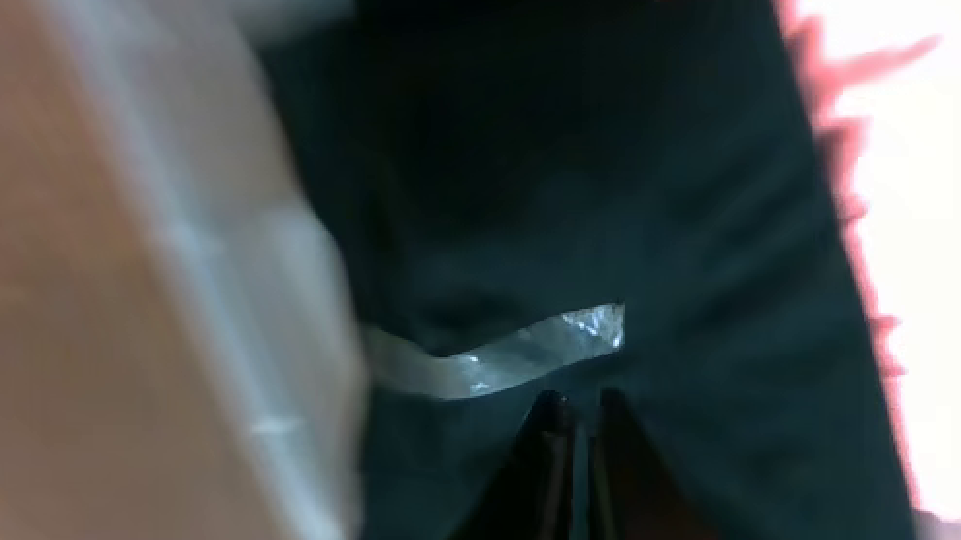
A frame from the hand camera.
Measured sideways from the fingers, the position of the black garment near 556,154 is 0.2 centimetres left.
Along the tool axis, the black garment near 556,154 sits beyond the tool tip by 8.7 centimetres.
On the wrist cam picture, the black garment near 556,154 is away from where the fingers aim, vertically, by 0.8 centimetres up.
